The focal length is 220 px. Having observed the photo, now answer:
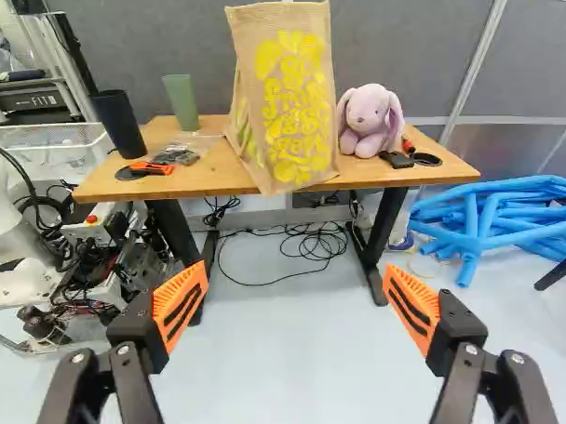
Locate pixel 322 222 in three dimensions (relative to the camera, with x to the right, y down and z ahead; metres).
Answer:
(0.271, 0.075, 1.502)

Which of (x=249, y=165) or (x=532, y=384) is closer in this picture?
(x=532, y=384)

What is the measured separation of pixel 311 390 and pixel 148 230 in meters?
0.91

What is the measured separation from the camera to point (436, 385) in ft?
2.54

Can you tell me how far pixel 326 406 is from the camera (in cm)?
74.5

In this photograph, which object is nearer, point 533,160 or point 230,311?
point 230,311

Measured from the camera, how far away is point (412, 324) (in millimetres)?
131

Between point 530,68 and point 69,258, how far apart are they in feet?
6.89

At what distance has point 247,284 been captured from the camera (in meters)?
1.15

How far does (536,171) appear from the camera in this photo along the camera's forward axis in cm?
140.5

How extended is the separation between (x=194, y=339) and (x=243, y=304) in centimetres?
24.4

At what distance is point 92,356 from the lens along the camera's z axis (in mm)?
108

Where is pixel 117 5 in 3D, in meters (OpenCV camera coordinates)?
(-0.588, -0.738, 0.825)

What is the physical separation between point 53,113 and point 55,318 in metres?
2.98

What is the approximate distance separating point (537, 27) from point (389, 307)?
4.787ft

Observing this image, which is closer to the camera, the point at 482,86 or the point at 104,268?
the point at 104,268

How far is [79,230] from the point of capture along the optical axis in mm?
740

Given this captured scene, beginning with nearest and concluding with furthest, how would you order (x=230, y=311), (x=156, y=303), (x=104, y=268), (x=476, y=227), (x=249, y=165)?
(x=156, y=303)
(x=249, y=165)
(x=104, y=268)
(x=230, y=311)
(x=476, y=227)

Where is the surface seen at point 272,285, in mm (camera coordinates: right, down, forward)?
(-53, 382, 1134)

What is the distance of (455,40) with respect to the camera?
3.158 feet

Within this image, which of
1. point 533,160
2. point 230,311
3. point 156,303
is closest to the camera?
point 156,303

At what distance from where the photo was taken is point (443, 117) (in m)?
1.15

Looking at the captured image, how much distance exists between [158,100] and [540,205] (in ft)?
7.41
